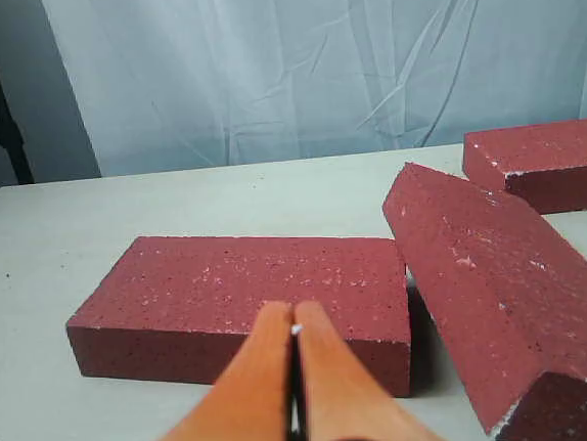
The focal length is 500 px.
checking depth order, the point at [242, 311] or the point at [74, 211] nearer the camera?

The nearer to the camera, of the point at [242, 311] and the point at [74, 211], is the point at [242, 311].

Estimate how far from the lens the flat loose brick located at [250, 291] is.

In this image, the depth of the flat loose brick located at [250, 291] is roughly 36.8 centimeters.

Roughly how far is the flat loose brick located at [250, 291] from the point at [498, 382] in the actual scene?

The 3D distance between the flat loose brick located at [250, 291] and the point at [498, 382] comes to 18.5 centimeters.

